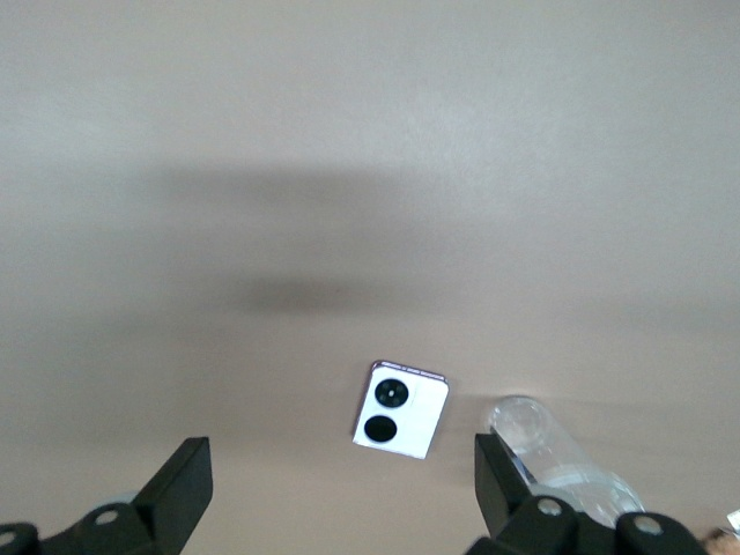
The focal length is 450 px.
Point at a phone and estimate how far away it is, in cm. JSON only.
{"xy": [401, 411], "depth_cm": 43.0}
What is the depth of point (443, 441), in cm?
44.7
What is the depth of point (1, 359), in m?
0.434
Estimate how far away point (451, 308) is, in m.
0.410
